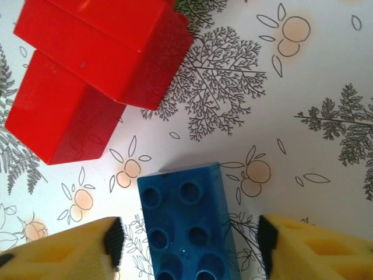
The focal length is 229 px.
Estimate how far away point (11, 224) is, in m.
0.146
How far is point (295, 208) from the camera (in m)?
0.092
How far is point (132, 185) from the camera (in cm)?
11.6
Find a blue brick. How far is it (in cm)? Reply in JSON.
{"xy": [186, 228], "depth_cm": 8.5}
